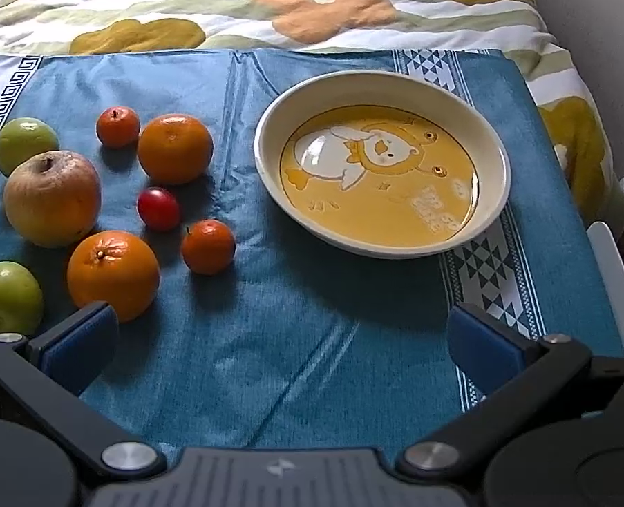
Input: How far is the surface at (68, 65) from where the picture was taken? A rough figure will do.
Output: Somewhere near 484 millimetres.
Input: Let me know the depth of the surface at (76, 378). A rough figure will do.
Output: About 103 millimetres.
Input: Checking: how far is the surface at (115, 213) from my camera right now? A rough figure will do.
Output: I'd say 375 millimetres.
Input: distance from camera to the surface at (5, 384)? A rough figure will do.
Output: About 72 millimetres from the camera.
